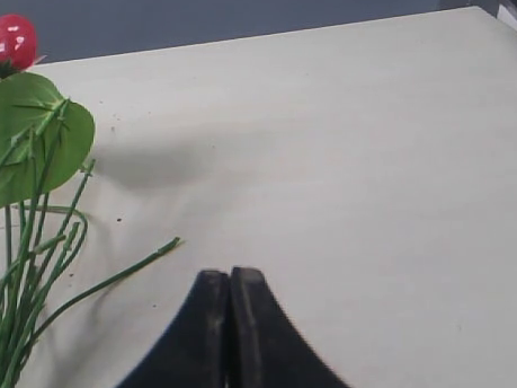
How far ahead of the fingertips is the green leaf, measured along the gripper's pointing direction?
[1] 154 millimetres
[2] 258 millimetres
=> [2]
Which way, and how far, should the hand shift sideways to be centered on the green leaf?
[1] 133 millimetres left
[2] 133 millimetres right
=> [1]
